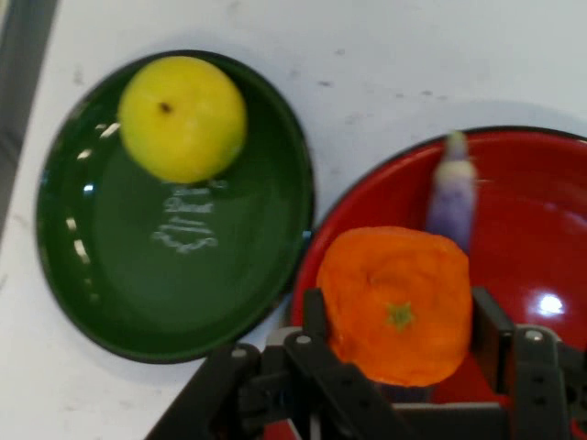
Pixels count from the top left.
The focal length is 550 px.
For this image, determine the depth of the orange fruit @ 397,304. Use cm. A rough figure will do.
16 cm or so.
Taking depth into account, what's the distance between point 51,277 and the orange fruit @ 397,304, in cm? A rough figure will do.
About 34 cm.
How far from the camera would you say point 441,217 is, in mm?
Around 320 mm.
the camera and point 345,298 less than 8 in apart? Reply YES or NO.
YES
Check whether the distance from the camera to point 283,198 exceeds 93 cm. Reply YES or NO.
NO
